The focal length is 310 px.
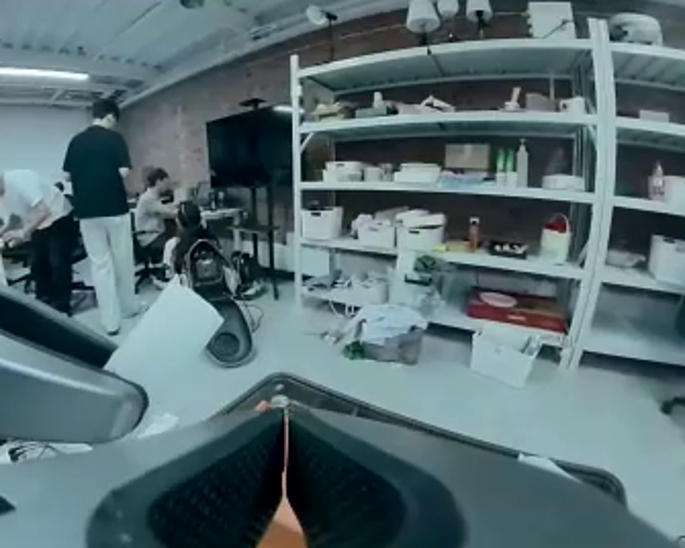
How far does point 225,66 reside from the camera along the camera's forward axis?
3.020 metres

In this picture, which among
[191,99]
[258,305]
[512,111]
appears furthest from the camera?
[191,99]

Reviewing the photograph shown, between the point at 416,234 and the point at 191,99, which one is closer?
the point at 416,234

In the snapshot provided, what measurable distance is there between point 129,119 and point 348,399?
5.752m

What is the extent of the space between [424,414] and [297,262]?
152.3cm

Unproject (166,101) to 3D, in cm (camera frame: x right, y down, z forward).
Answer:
(-244.6, -250.6, 358.3)

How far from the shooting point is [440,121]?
1.786 meters

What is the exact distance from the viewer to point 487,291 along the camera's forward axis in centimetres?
225.8

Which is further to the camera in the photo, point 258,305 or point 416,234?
point 258,305

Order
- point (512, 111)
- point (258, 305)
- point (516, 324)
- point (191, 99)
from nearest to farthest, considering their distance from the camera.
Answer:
point (512, 111), point (516, 324), point (258, 305), point (191, 99)

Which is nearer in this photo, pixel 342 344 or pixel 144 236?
pixel 342 344

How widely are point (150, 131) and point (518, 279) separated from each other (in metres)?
5.066

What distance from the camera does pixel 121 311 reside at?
2177mm

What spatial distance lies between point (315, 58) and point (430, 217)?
1977 mm

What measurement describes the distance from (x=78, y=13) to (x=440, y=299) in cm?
412.5

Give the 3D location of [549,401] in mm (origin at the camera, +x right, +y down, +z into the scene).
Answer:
(1109, 670, 1479)

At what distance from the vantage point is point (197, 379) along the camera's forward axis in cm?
162.7

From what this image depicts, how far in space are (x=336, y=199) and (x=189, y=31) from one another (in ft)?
8.792

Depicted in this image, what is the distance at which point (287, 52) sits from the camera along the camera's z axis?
2.673 meters

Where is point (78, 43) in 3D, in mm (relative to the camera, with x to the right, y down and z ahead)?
(-2998, -2762, 2269)

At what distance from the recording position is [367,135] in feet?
7.955

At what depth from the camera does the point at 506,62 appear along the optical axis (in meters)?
1.708

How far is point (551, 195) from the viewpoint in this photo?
5.321 ft
